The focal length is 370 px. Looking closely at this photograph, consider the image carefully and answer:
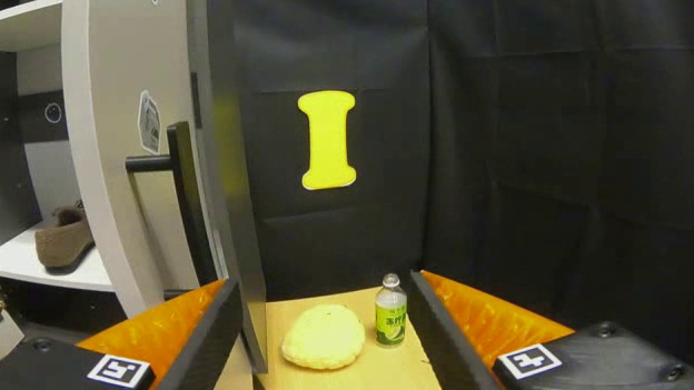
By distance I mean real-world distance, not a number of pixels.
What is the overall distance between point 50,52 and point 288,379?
96.9 centimetres

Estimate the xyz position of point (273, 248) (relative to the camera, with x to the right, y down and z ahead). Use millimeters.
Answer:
(-229, 198, 1107)

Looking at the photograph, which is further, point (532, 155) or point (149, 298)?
point (532, 155)

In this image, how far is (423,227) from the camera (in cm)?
125.9

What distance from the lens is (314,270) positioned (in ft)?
3.891

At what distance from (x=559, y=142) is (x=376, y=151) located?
0.579 meters

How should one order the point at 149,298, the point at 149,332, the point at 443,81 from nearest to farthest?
the point at 149,332
the point at 149,298
the point at 443,81

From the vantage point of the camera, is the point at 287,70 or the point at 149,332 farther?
the point at 287,70

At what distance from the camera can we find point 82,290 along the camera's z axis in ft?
2.171

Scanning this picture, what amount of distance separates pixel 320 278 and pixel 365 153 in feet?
1.659

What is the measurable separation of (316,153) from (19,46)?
2.847 feet

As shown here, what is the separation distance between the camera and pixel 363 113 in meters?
1.058

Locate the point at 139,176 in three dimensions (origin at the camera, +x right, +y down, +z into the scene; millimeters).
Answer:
(-121, -7, 184)

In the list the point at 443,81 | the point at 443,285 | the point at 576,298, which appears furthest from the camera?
the point at 443,81

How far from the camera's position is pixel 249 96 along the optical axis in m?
0.931

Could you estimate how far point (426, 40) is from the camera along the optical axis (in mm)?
1034

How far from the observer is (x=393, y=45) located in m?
1.010

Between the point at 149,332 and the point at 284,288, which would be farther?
the point at 284,288

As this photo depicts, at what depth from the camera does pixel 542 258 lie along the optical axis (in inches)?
30.46

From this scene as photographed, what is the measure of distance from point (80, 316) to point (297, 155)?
0.776m

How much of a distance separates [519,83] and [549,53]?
12.5 cm

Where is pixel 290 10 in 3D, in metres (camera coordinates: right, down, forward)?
(-0.157, -0.597, 0.884)

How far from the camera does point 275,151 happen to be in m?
1.012
